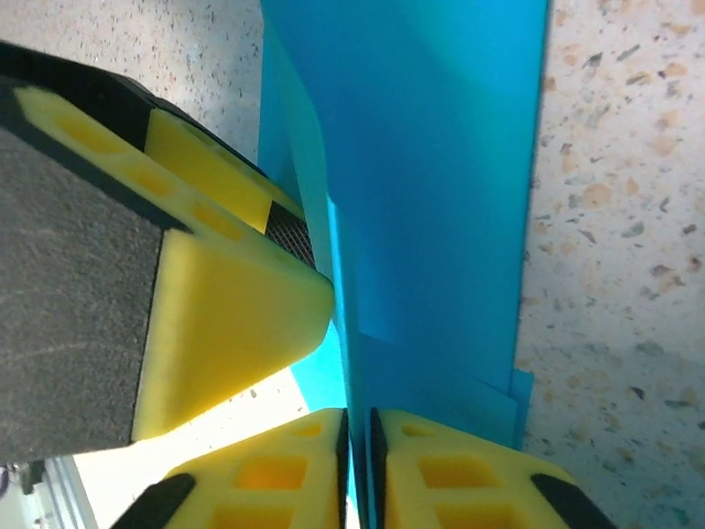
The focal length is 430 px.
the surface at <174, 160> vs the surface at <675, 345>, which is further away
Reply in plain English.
The surface at <174, 160> lies farther out.
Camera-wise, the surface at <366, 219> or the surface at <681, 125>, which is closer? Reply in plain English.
The closer one is the surface at <681, 125>.
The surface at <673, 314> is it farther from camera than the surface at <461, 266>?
no
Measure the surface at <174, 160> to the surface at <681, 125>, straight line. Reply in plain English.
Around 11.1 cm, point to point.
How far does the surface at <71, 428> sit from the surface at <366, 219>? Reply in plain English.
Around 7.8 cm.
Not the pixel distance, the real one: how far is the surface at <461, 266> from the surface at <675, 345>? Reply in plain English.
Approximately 4.2 cm.
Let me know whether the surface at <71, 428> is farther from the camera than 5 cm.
yes
